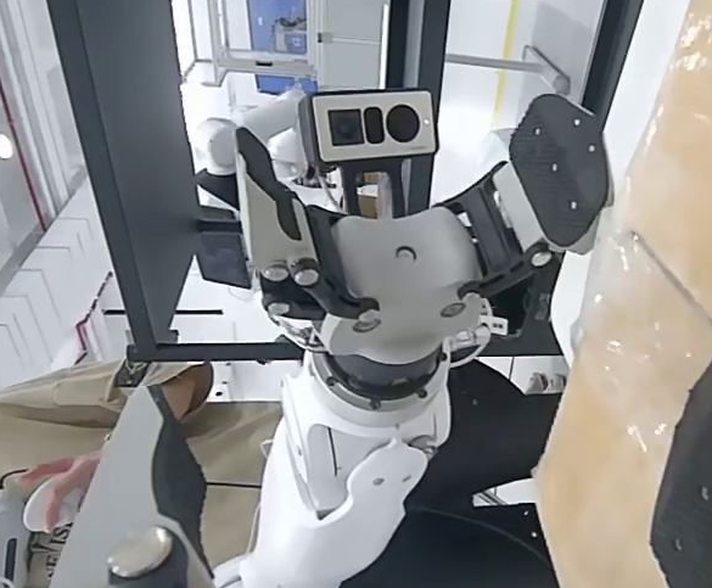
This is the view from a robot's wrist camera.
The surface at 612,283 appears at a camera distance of 17 centimeters.
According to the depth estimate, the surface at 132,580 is 8 centimeters from the camera.
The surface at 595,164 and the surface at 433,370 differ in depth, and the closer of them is the surface at 595,164.
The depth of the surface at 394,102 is 30 centimeters.
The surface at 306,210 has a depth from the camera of 23 centimeters.
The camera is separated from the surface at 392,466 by 35 centimeters.
